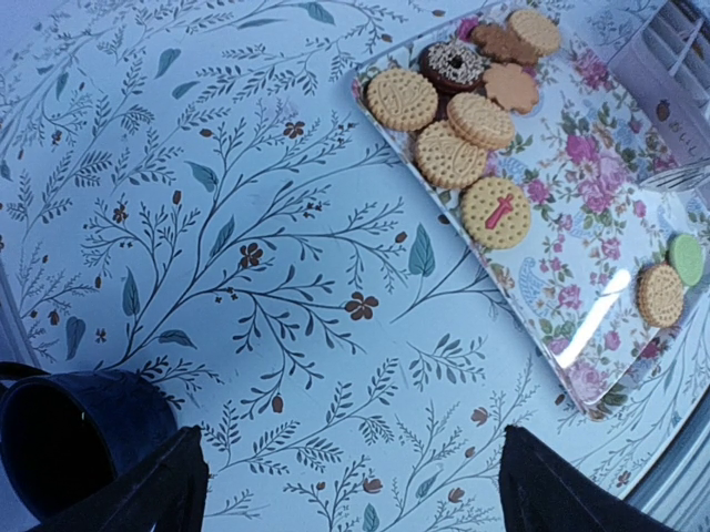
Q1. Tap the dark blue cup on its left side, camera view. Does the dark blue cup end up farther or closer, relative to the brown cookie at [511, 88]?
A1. closer

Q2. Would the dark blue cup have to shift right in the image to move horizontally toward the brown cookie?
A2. yes

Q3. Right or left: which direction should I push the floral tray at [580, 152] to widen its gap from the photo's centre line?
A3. right

